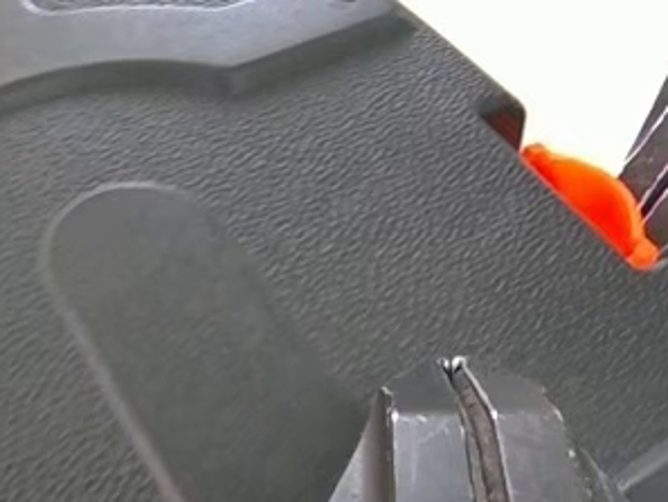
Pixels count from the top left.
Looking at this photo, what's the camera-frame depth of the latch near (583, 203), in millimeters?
142 millimeters
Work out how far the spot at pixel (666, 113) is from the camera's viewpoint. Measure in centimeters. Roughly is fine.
16 centimeters
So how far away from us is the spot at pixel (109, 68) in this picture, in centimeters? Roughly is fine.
14 centimeters
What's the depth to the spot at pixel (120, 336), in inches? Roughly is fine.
4 inches
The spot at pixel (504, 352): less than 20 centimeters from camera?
Yes
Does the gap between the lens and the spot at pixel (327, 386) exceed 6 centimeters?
Yes
